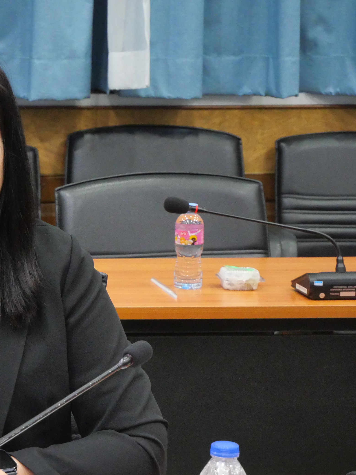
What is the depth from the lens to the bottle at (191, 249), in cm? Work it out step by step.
Opposite edges: (189, 212), (187, 289)
Real size across the line of sight: about 15.6 cm
Apparent size = sqrt((189 - 187)^2 + (289 - 212)^2) = 77 px
Focal length: about 2160 px
Distance from the camera = focal length * real size / apparent size = 2160 * 15.6 / 77 = 437.6 cm
